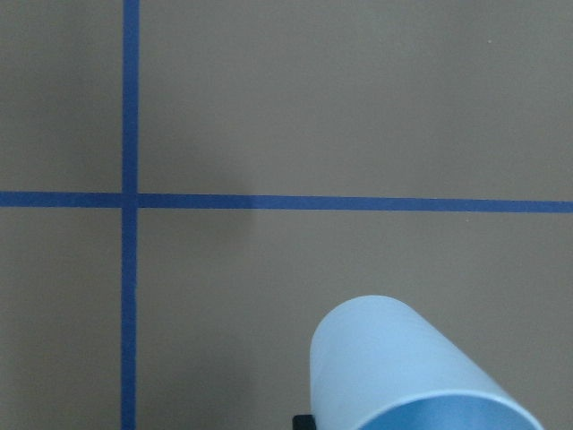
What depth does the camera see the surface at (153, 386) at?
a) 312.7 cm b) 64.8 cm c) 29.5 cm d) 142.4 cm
c
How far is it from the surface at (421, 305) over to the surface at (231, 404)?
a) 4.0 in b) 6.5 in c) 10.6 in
b
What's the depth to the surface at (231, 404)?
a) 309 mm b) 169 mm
a
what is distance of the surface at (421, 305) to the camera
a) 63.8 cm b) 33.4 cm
b
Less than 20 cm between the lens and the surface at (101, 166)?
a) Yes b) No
b
